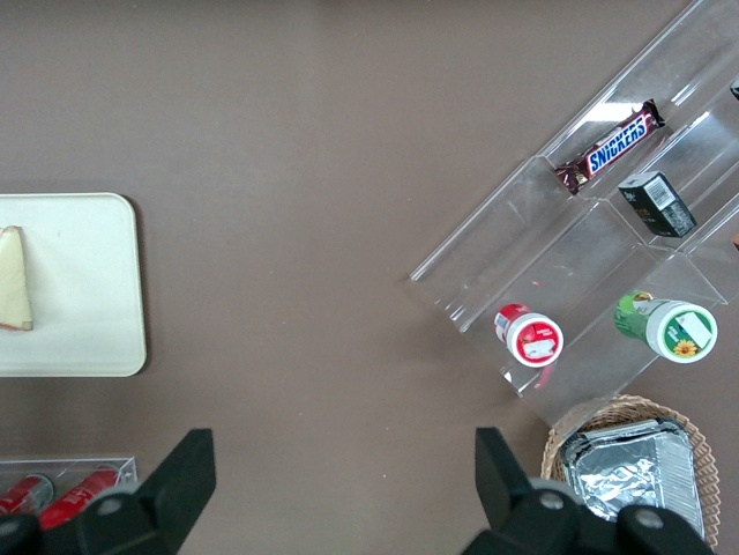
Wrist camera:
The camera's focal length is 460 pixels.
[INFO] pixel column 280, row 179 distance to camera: 23.5 inches
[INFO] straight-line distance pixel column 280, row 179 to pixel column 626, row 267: 18.2 inches
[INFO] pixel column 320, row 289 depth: 24.2 inches
